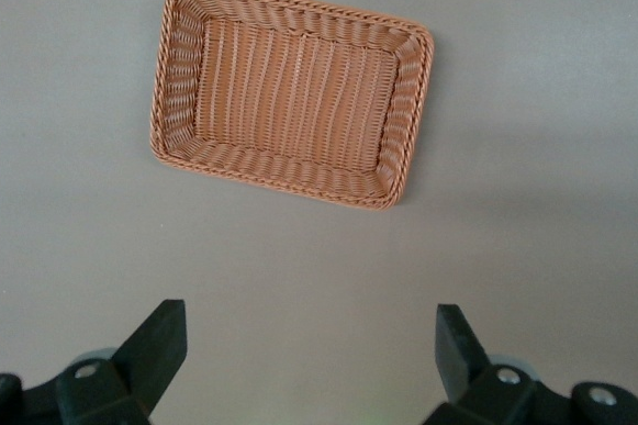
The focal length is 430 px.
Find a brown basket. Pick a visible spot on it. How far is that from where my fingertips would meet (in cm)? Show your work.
Where the fingertips would meet: at (311, 327), depth ≈ 16.4 cm
Brown basket: at (284, 92), depth ≈ 60.0 cm
Forward = object depth − fingertip depth = 60.0 − 16.4 = 43.6 cm
Right of the fingertips ≈ -6.5 cm
Down from the fingertips ≈ -16.6 cm
Total distance = √(forward² + right² + down²) = √(43.6² + (-6.5)² + (-16.6)²) = 47.1 cm
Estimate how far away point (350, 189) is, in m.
0.574
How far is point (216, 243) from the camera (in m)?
0.643
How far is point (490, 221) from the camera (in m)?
0.617
